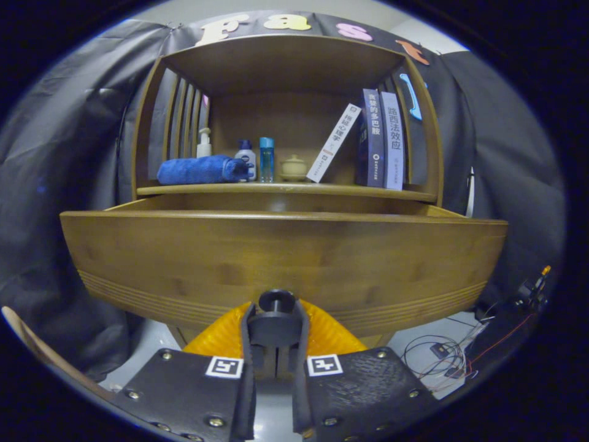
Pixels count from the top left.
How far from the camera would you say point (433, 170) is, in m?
About 0.279 metres.
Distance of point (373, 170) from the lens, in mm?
About 380 millimetres.
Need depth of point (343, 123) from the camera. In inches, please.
About 16.0 inches.
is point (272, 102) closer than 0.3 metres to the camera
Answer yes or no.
No.
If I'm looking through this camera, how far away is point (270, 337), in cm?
About 10.1 centimetres.
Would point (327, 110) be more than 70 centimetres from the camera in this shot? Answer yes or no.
No.
